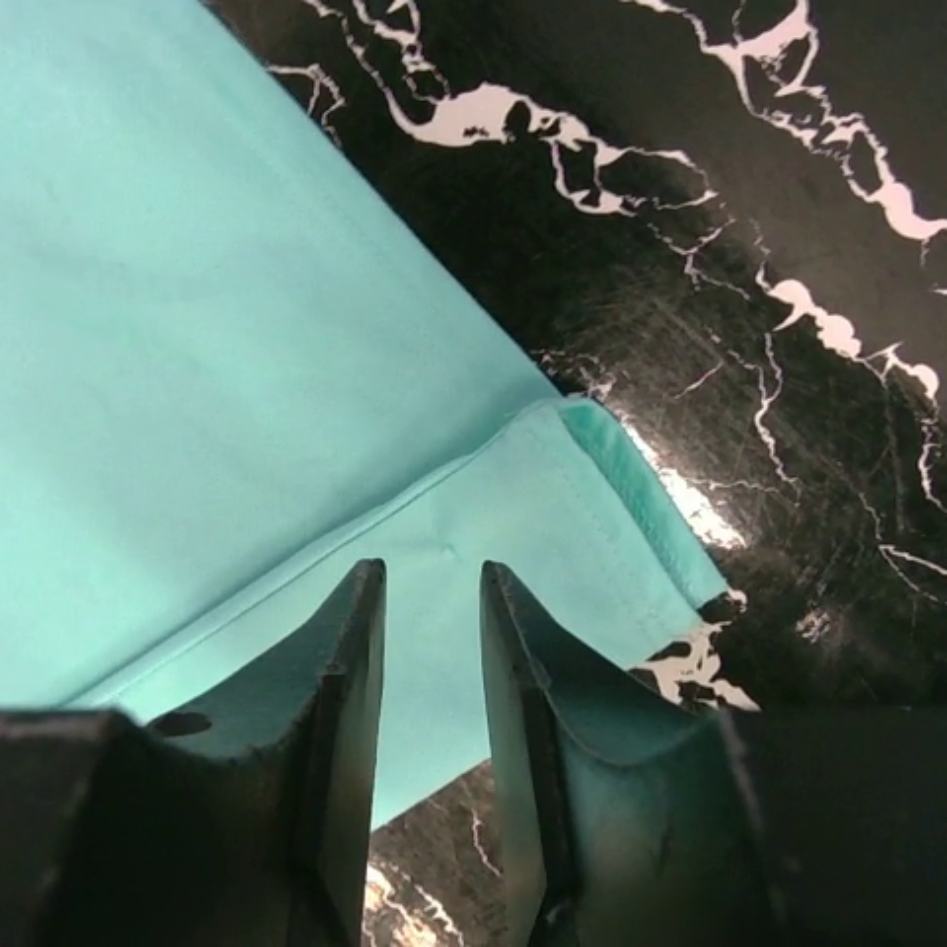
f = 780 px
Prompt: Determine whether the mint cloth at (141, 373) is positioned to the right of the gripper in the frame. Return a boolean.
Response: False

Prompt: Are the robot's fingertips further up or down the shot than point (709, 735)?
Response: Up

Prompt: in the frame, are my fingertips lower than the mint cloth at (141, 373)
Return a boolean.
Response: True

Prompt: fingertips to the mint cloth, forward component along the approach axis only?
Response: Approx. 93 mm

